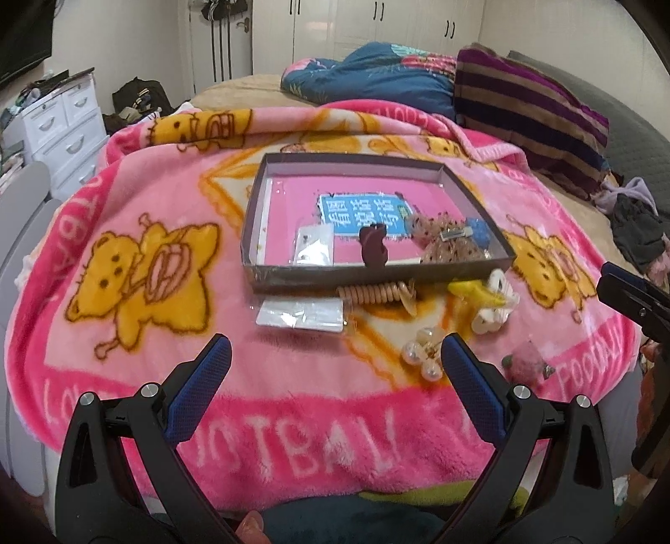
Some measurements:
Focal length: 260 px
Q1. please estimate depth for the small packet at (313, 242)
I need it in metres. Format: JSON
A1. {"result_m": 0.267}

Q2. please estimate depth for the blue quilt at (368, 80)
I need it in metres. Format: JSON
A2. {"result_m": 0.573}

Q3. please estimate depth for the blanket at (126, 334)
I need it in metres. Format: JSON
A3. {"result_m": 0.184}

